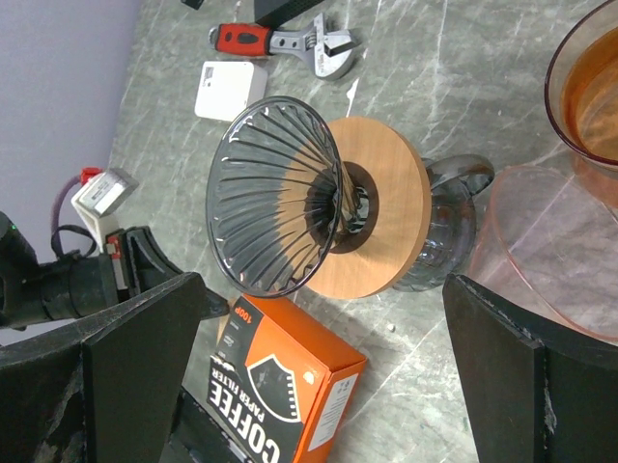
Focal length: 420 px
With respect to the gripper tips, the lateral displacement of the wrench is 1.3 cm to the left.
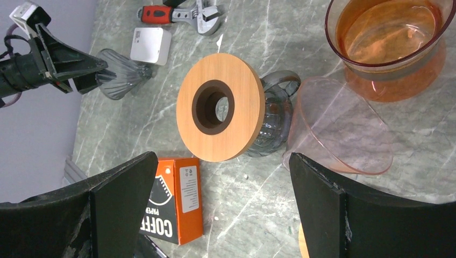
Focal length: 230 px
With respect to the gripper tips, the lateral displacement of the wrench is 5.1 cm to the left.
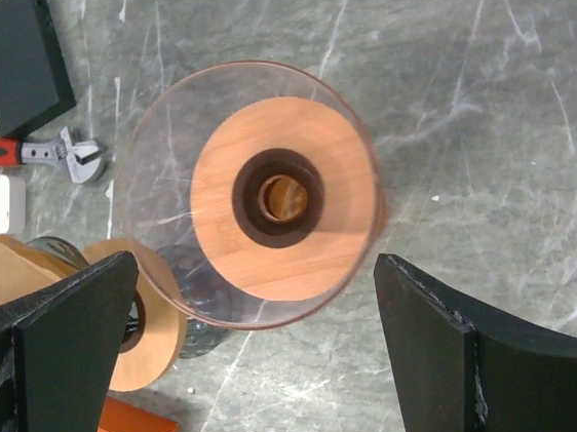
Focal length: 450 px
With respect to the gripper tips, the lateral displacement of the filter at (247, 180) is 1.0 cm to the left.
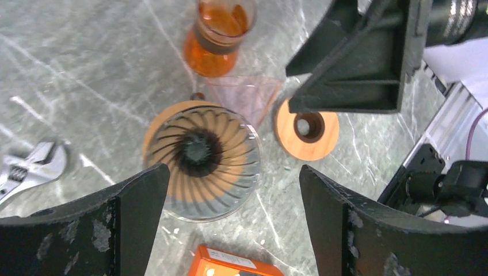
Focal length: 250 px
With respect to the gripper tips, the lateral displacement of the filter at (204, 142) is 4.1 cm to the left.
